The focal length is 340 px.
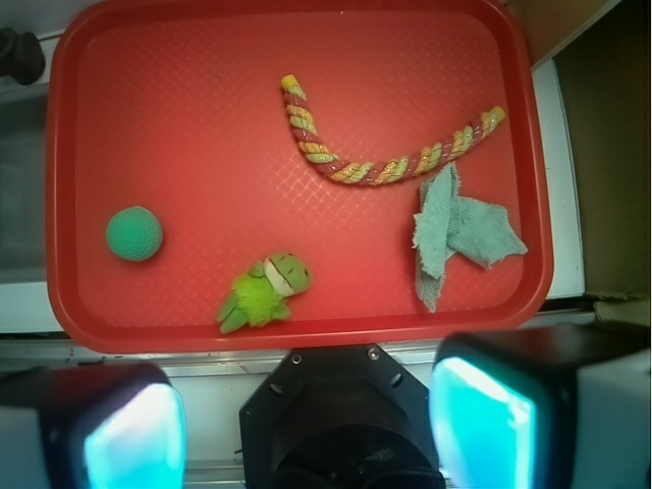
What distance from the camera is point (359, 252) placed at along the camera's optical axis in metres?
0.269

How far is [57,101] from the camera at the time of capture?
0.856ft

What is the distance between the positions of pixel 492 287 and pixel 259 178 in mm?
209

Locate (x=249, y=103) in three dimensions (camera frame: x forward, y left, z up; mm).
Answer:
(273, 50, 120)

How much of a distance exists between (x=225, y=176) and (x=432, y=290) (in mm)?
187

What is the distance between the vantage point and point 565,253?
27.8cm

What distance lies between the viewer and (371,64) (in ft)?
0.899

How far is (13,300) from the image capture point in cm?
27.4

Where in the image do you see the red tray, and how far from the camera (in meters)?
(184, 122), 0.273 meters

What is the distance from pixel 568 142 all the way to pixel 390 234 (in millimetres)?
185

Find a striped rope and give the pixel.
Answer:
(377, 164)

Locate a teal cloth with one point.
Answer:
(453, 234)

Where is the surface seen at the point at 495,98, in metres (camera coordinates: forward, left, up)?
(0.275, -0.158, 0.128)

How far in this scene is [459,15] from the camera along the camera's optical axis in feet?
0.903

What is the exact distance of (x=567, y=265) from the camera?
278 mm

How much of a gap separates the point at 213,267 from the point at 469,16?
0.306m

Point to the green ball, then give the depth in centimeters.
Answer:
(136, 232), 23.9 centimeters

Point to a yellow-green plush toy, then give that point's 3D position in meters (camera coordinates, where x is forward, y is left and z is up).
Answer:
(263, 291), at (0.239, 0.033, -0.030)

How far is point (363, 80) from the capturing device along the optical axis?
0.274 metres
